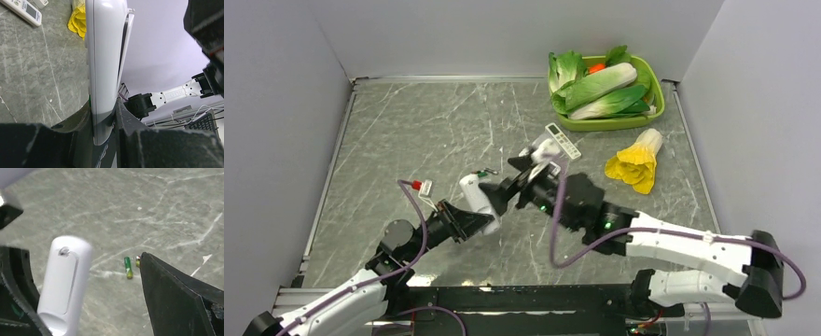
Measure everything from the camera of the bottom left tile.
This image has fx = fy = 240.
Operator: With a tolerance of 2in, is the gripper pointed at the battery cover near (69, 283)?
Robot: No
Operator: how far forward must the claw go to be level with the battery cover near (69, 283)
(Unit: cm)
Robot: 3.0cm
